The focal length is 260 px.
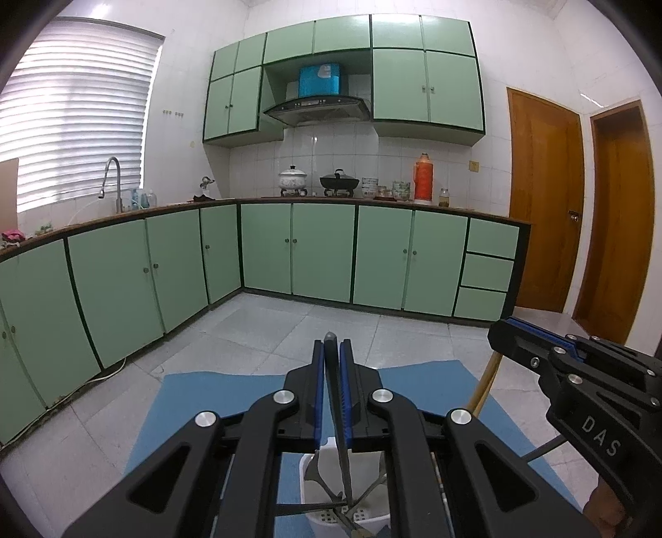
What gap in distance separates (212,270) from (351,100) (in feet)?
5.077

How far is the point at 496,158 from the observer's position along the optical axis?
1.603 meters

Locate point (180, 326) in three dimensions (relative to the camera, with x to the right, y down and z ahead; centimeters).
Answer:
(-100.6, 29.3, 145.6)

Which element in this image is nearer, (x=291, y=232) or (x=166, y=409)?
(x=166, y=409)

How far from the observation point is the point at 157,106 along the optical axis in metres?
1.274

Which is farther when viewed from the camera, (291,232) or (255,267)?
(255,267)

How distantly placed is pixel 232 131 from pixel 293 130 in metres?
0.579

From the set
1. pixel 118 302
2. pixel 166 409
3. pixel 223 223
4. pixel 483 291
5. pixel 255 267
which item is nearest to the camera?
pixel 166 409

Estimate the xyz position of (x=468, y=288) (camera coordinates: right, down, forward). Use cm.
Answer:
(91.1, 3.7, 152.0)

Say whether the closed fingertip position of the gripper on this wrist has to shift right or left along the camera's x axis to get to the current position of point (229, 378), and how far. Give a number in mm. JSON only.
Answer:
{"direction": "left", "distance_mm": 178}

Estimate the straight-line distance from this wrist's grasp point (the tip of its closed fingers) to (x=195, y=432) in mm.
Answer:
84

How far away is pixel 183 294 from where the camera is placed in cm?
141.1

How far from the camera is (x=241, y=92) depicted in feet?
5.272

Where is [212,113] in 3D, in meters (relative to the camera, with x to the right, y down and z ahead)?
(-1.090, -1.534, 1.741)

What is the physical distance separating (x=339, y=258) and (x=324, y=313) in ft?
1.294

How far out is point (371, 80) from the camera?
1333 millimetres

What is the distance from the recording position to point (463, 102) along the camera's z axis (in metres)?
1.204

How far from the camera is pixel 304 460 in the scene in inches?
6.07

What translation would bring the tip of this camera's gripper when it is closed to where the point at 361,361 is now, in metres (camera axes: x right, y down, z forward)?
(0.153, 0.374, 1.134)

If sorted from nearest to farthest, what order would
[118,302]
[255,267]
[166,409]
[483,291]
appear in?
1. [166,409]
2. [118,302]
3. [483,291]
4. [255,267]

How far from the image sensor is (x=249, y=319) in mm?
1639

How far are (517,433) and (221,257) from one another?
6.229 ft

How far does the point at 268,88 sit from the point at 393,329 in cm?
218.3

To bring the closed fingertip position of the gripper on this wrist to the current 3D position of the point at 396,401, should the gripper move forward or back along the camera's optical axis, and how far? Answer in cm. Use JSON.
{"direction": "back", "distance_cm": 5.7}

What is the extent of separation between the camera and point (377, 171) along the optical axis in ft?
6.415

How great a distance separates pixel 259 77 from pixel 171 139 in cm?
88.4

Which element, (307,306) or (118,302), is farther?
(307,306)
